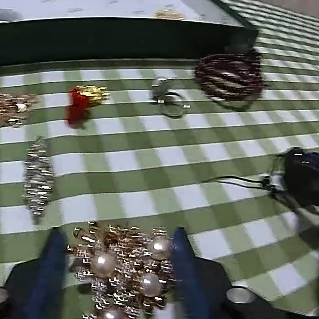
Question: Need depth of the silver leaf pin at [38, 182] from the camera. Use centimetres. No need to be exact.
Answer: 14 centimetres

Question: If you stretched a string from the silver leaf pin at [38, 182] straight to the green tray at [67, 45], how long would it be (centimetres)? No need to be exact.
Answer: 12 centimetres

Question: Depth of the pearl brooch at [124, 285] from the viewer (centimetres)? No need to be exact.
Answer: 11 centimetres

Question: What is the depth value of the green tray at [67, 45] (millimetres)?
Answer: 220 millimetres

